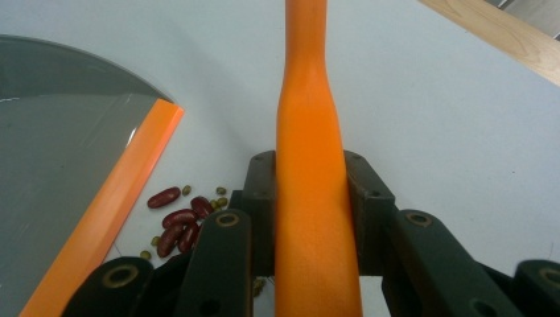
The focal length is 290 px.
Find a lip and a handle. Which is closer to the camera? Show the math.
Lip: at (112, 211), depth ≈ 14.3 cm
Handle: at (311, 164), depth ≈ 9.0 cm
Compare the depths: 9.0 < 14.3
Answer: handle
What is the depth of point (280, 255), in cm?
7.7
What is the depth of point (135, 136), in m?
0.16
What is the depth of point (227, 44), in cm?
21.0
